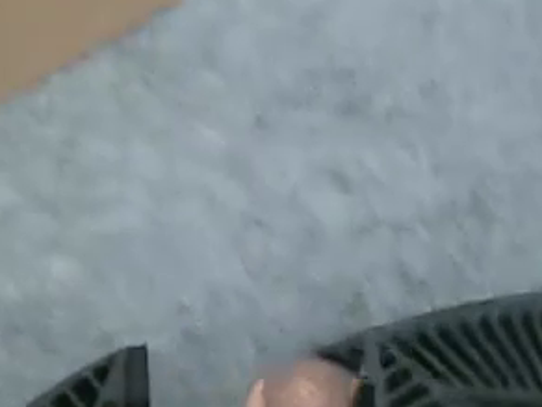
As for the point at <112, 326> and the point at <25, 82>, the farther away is the point at <25, 82>.
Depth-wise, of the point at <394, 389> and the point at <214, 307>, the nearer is the point at <394, 389>.
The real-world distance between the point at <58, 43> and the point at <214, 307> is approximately 5.3 inches.
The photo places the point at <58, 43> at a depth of 14.0 inches.
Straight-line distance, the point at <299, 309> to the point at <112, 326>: 3.0 inches.
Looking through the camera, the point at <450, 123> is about 17.4 inches away.
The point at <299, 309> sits 13.1 inches from the camera.
